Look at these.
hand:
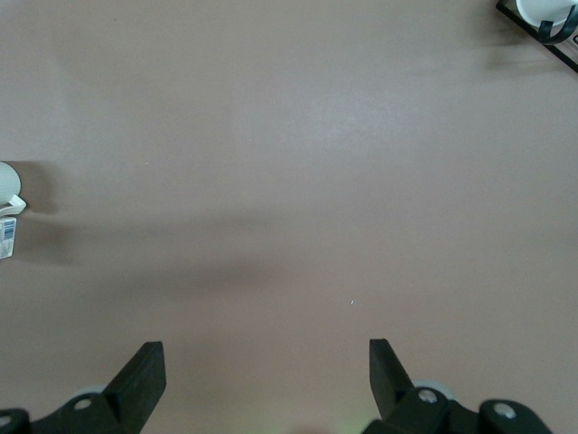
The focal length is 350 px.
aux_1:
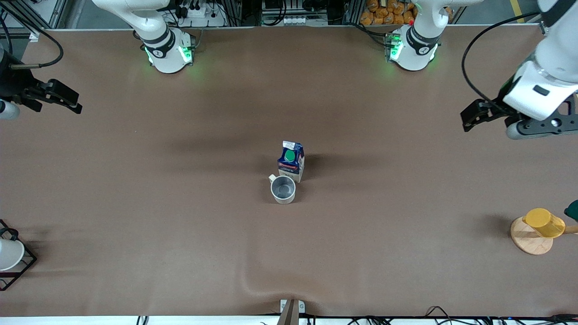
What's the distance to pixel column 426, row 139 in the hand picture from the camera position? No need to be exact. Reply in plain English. Roughly 59 centimetres.
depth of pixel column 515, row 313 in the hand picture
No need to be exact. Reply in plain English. Depth: 65 centimetres.
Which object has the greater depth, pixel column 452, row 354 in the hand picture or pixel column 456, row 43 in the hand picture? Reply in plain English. Pixel column 452, row 354 in the hand picture is farther.
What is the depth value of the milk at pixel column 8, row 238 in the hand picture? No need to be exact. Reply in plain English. Approximately 61 centimetres.
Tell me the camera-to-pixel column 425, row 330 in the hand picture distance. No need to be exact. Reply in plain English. Its depth is about 65 centimetres.
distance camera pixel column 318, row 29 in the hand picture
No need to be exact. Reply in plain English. I'd say 56 centimetres.
